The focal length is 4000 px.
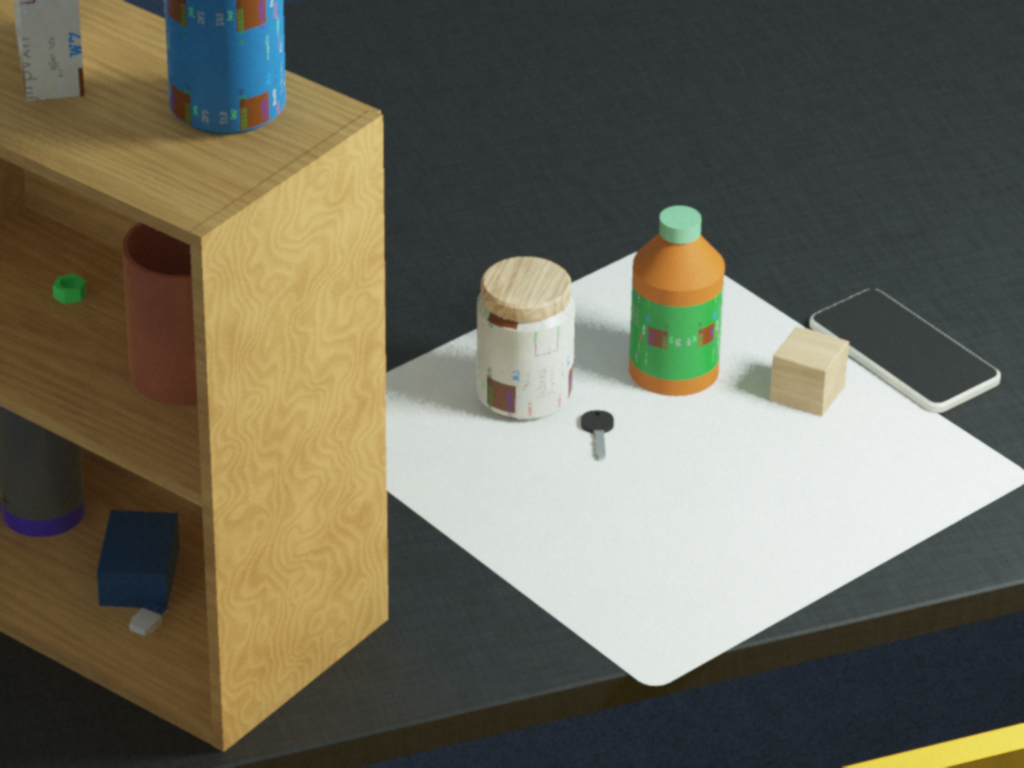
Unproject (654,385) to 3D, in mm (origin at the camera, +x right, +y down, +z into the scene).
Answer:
(106, 1, 2970)

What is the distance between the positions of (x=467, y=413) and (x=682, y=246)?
0.663 ft

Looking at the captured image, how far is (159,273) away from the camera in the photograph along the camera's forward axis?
2.55 metres

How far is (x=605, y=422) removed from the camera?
2939 millimetres

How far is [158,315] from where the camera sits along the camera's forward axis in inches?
101.03

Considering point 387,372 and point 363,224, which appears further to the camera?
point 387,372

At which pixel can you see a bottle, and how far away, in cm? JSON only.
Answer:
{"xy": [676, 308], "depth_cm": 292.4}

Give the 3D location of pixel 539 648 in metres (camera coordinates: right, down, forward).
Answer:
(0.019, 0.181, 2.737)

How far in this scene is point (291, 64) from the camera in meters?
3.34

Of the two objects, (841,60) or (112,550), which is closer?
(112,550)

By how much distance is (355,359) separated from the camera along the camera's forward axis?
2.60 m

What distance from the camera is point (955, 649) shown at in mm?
3857

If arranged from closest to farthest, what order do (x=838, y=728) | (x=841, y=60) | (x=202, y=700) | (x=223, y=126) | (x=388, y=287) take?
(x=223, y=126)
(x=202, y=700)
(x=388, y=287)
(x=841, y=60)
(x=838, y=728)

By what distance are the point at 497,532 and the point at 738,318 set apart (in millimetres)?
322

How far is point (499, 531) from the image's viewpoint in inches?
111.81

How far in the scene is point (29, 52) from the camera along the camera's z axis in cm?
250.5

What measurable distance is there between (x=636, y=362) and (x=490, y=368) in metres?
0.12

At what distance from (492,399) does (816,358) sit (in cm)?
24.0
